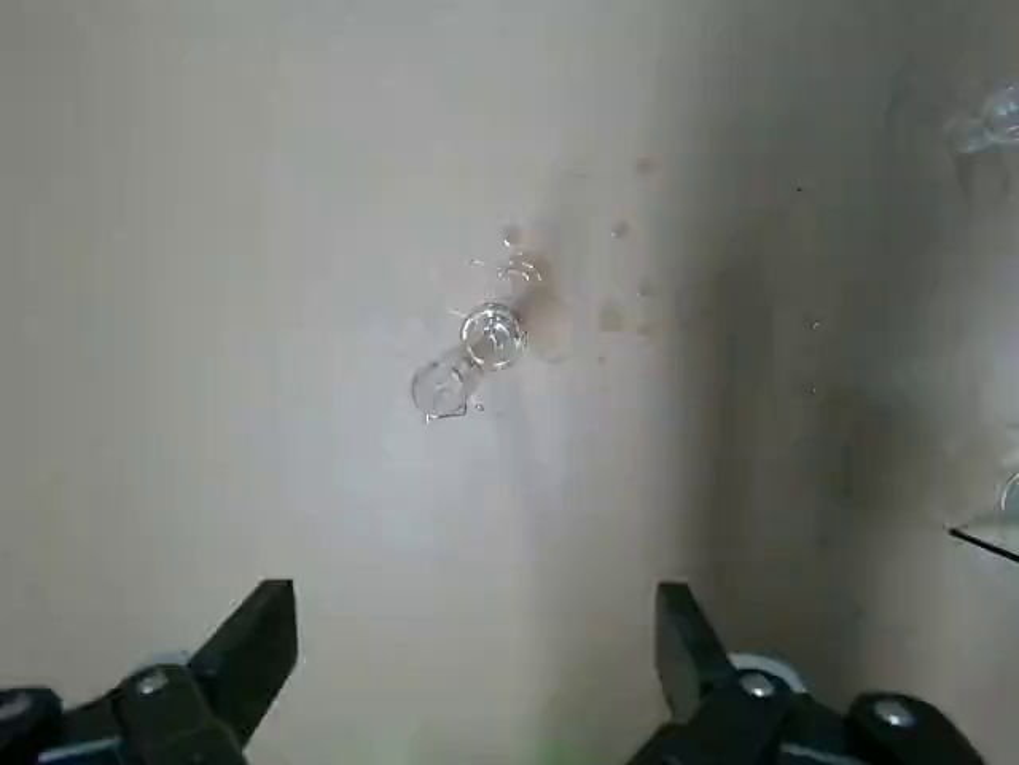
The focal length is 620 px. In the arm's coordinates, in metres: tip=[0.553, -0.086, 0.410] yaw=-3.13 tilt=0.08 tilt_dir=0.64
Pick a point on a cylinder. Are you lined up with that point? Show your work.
Cylinder: pixel (486, 341)
Spot straight below the gripper: (541, 367)
Error right in the image ≈ -0.050 m
Error up in the image ≈ 0.024 m
Image right, in the arm's axes = (cos(yaw), sin(yaw)) = (cos(-3.13), sin(-3.13)) = (-1.000, -0.012)
Image up, in the arm's axes = (-sin(yaw), cos(yaw)) = (0.012, -1.000)
Move = error right × image right + error up × image up = -0.050 × (-1.000, -0.012) + 0.024 × (0.012, -1.000) = (0.050, -0.023) m
New position = tip + move = (0.553, -0.086) + (0.050, -0.023) = (0.603, -0.109) m
Length of the move = √(0.050² + (-0.023)²) = 0.055 m
Lined up (within 0.02 m)? 0.055 ≥ 0.02, so no
